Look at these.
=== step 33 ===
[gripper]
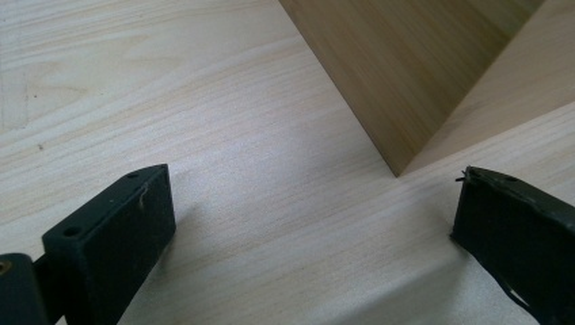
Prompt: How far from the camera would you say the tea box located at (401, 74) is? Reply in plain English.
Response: I'd estimate 8.0 cm.

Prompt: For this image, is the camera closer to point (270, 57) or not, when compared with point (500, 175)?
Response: No

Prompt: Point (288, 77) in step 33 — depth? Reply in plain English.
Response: Its depth is about 12.5 cm.

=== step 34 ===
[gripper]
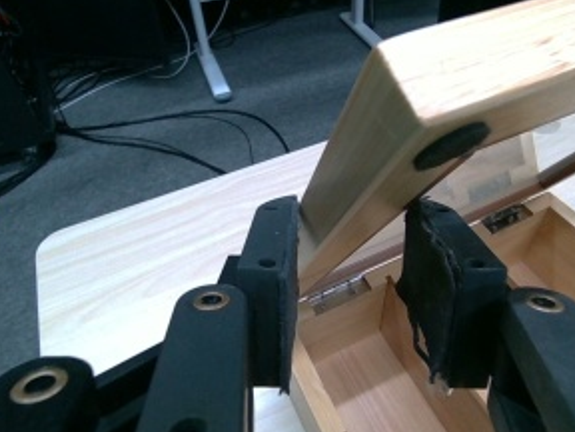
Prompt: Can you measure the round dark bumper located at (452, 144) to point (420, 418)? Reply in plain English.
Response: 26.8 cm or so.

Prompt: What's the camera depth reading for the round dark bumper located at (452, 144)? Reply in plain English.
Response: I'd say 6.4 cm.

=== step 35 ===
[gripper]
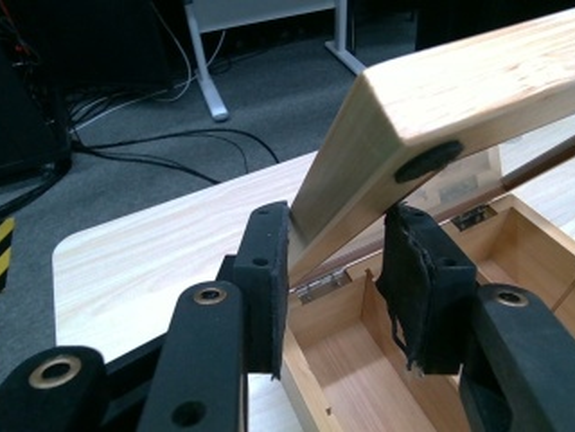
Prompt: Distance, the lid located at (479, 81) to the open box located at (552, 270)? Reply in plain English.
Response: Best guess: 29.1 cm.

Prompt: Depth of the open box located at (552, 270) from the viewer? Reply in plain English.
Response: Approximately 28.7 cm.

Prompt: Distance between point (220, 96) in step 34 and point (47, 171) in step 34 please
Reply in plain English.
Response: Roughly 67.0 cm in a straight line.

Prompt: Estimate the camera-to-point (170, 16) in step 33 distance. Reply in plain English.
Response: It's roughly 14.3 cm from the lens.

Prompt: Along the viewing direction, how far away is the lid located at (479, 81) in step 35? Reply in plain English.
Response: Maybe 6.1 cm.

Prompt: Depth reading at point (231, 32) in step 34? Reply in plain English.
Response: The depth is 219.4 cm.

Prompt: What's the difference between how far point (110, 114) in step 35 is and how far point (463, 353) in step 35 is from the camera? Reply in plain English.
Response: 178.0 cm, approximately.

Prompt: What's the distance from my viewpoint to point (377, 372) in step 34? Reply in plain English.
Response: 30.3 cm from the camera.

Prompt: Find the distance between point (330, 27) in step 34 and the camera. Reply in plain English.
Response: 217.6 cm, roughly.

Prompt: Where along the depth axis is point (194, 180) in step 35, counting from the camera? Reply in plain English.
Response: Close to 146.7 cm.

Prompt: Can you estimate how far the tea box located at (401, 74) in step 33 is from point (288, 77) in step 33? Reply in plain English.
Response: ~5.5 cm

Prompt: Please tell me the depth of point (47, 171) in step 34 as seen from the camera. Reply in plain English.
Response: About 151.3 cm from the camera.

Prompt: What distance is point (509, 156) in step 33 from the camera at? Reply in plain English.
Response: The depth is 10.6 cm.

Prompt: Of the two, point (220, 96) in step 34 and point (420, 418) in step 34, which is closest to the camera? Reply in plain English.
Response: point (420, 418) in step 34

